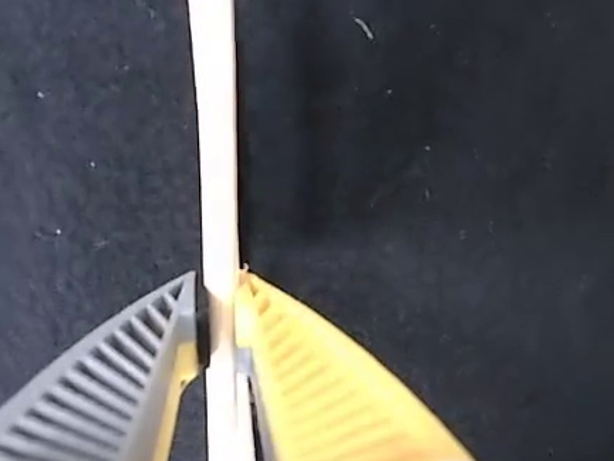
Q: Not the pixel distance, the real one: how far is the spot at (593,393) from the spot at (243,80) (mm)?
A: around 101 mm
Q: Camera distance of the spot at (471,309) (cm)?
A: around 14.2 cm
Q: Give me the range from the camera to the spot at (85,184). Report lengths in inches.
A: around 5.2 in
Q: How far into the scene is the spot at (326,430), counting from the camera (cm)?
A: around 9.1 cm
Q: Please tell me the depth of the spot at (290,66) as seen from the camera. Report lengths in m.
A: around 0.124 m
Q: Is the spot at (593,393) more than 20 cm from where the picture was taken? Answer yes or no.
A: no
